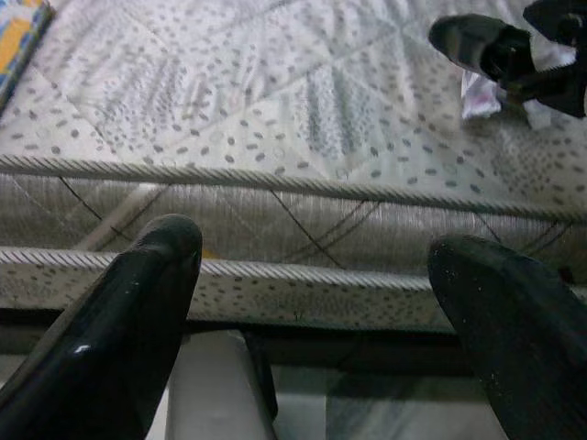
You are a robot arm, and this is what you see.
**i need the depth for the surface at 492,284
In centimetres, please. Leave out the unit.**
7

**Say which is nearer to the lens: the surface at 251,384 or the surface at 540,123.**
surface at 251,384

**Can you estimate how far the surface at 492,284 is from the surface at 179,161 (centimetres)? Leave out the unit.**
23

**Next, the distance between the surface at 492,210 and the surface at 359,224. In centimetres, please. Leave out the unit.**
9

